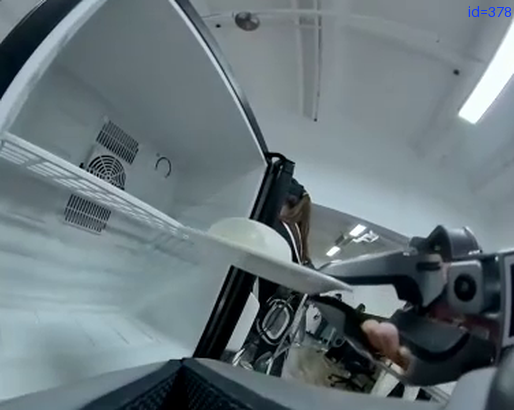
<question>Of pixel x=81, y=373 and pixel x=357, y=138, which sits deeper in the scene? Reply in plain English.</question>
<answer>The farther one is pixel x=357, y=138.</answer>
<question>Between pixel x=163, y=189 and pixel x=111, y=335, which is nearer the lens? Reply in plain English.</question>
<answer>Pixel x=111, y=335 is nearer the lens.</answer>
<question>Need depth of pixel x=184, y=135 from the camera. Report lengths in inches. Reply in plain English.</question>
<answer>About 15.5 inches from the camera.</answer>
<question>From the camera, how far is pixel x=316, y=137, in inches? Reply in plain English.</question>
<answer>Looks like 120.3 inches.</answer>
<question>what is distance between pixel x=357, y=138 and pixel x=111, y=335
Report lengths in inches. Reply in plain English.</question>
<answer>That's roughly 134.1 inches.</answer>
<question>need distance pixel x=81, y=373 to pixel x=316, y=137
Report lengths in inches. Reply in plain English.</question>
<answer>Roughly 130.2 inches.</answer>
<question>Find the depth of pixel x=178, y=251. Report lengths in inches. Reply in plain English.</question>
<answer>It's about 15.9 inches away.</answer>
